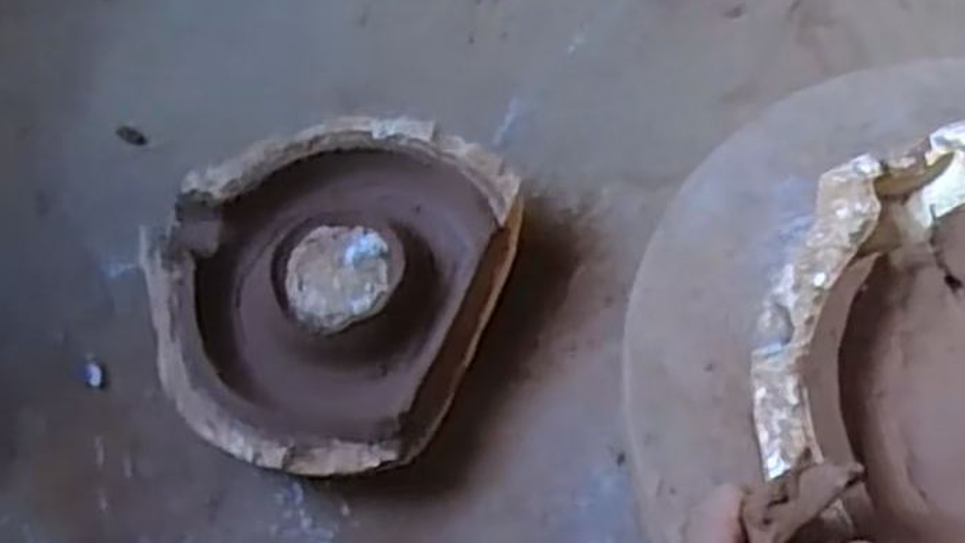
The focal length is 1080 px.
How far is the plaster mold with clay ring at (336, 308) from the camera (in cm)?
87.0
